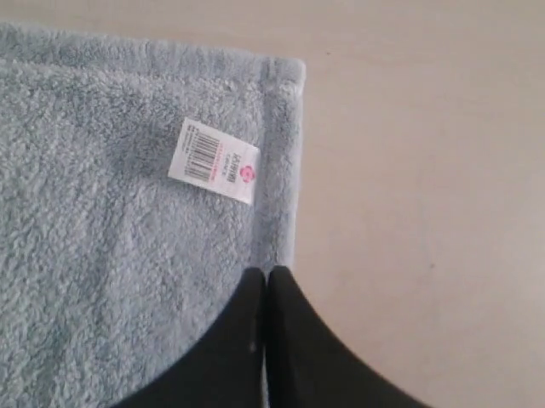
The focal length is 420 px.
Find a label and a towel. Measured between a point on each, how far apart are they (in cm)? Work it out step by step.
Label: at (214, 162), depth ≈ 21.0 cm
Towel: at (102, 256), depth ≈ 19.5 cm
Gap across the image ≈ 6.6 cm
Depth gap = 21.0 - 19.5 = 1.5 cm
Total distance = √(gap across the image² + depth gap²) = √(6.6² + 1.5²) = 6.8 cm
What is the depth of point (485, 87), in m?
0.265
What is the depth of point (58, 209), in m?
0.193
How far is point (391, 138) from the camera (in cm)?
24.4
